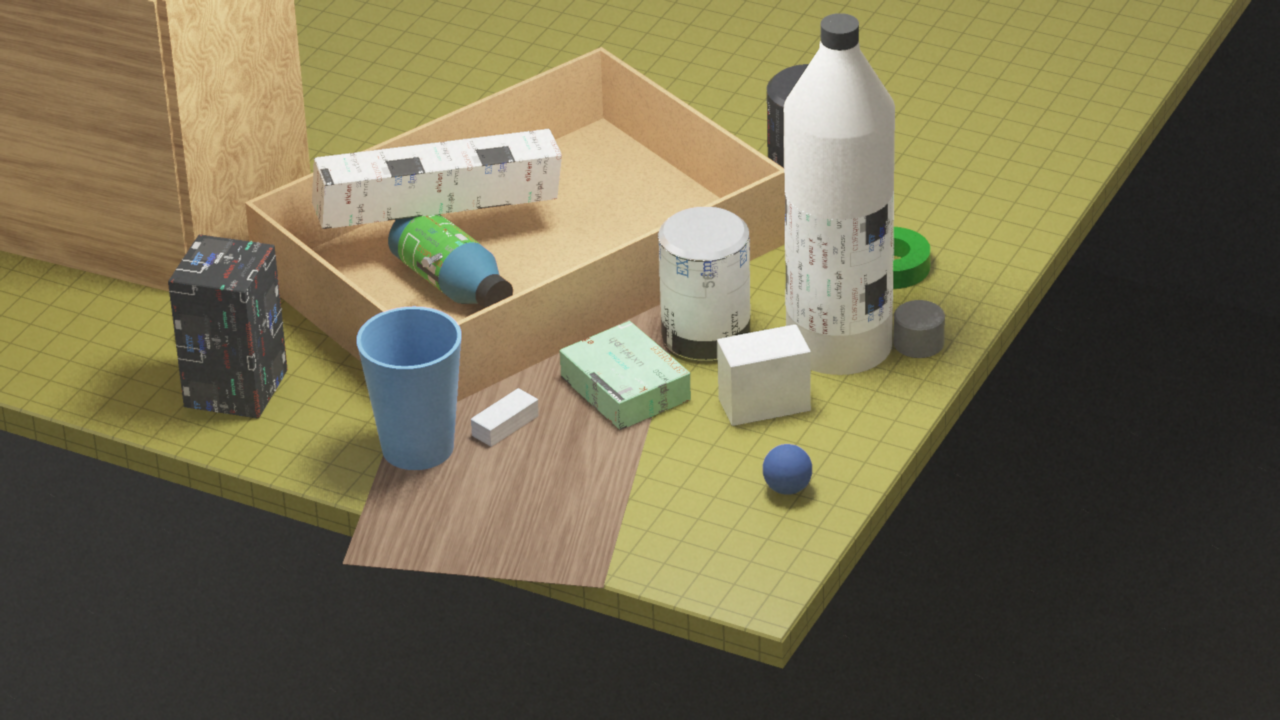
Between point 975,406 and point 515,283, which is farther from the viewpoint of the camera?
point 975,406

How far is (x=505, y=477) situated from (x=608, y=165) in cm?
44.6

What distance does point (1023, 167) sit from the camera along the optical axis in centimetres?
337.3

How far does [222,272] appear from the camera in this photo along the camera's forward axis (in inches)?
120.36

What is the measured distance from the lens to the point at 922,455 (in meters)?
3.069

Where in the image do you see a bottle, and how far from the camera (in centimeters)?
(457, 264), 319.3 centimeters

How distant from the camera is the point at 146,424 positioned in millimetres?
3110

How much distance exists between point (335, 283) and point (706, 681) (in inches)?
45.91

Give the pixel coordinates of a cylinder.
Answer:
(919, 329)

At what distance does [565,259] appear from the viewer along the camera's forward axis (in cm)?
327.4

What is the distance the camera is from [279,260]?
322.0cm

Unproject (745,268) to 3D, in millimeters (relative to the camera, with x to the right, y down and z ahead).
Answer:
(86, -75, 3120)

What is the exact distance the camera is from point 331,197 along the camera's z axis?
319.5 cm

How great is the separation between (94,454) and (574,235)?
1.537 ft

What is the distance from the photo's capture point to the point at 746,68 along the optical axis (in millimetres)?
3517

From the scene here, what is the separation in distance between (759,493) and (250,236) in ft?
1.737

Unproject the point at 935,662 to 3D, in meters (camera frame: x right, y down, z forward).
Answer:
(0.326, 0.333, 4.204)

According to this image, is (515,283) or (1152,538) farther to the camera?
(1152,538)

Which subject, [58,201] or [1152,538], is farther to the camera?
[1152,538]
